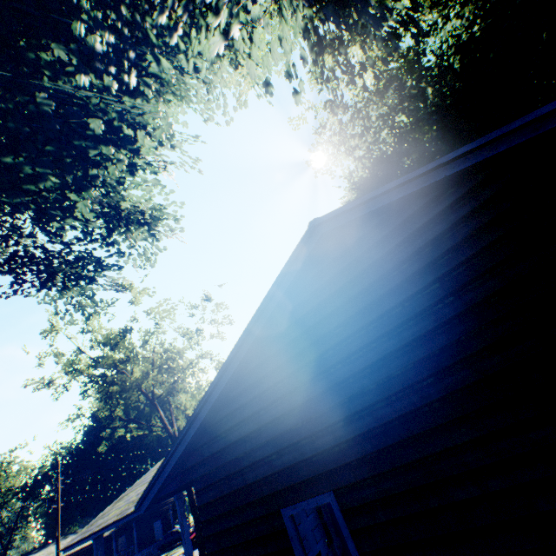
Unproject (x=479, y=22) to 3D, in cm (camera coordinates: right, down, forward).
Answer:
(886, -1122, 1220)

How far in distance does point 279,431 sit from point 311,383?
1.02 metres

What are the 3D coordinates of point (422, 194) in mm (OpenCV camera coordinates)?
(1915, -1110, 3680)

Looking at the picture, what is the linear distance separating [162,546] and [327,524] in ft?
139

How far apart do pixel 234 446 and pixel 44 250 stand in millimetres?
19197

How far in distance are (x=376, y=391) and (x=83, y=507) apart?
2694 inches

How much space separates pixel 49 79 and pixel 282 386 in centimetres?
1441

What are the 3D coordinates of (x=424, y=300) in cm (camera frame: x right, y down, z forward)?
(187, 28, 355)

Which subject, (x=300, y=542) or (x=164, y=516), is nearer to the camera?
(x=300, y=542)

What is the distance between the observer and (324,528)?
6.91 metres

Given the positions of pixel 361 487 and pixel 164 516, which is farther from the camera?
pixel 164 516

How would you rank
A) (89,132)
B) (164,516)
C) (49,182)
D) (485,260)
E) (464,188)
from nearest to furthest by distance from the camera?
(485,260) → (464,188) → (49,182) → (89,132) → (164,516)

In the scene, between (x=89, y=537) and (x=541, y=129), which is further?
(x=89, y=537)

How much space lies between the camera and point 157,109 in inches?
574

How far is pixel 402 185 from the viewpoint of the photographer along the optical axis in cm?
343

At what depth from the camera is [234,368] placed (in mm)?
4703

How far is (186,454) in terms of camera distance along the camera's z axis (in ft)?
18.4

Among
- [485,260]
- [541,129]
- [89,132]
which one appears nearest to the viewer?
[541,129]

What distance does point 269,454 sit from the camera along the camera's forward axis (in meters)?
4.58

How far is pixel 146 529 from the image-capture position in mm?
41531

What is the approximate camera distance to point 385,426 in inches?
141

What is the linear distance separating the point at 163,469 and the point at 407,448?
4.58m

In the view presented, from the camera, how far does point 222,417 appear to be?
5.39m
